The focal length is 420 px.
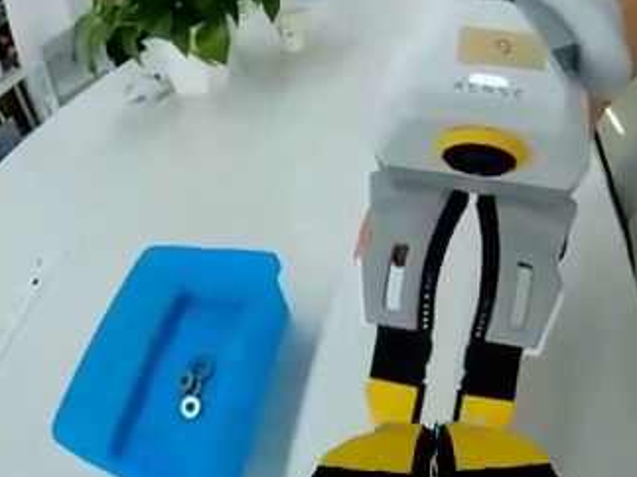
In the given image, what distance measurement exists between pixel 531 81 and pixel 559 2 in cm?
3.3

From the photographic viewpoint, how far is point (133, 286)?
0.293 meters

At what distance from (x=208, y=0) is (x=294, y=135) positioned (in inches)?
10.90

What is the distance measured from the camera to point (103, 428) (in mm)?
243

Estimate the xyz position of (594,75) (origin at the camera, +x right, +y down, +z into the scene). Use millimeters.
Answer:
(82, -52, 100)

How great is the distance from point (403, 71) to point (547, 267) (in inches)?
3.76

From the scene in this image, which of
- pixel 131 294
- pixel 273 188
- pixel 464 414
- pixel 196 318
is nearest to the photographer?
pixel 464 414

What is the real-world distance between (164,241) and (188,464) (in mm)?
232

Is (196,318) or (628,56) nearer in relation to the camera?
(628,56)

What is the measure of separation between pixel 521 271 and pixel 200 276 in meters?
0.239

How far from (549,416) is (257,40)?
97.9 cm

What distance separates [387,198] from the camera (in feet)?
0.558

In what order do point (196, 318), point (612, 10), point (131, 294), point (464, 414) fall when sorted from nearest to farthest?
1. point (612, 10)
2. point (464, 414)
3. point (131, 294)
4. point (196, 318)

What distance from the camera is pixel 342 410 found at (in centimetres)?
24.0

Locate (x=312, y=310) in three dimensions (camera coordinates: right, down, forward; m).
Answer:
(-0.005, 0.052, 0.304)

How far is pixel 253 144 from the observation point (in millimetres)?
512

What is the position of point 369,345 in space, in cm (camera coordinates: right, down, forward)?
(3.3, 7.2, 27.1)

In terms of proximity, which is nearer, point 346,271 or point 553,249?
point 553,249

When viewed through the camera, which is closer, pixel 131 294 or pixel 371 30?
pixel 131 294

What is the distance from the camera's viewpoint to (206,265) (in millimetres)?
302

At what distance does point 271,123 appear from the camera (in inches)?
21.60

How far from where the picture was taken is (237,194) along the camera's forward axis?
437 millimetres

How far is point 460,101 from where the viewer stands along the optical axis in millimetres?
103
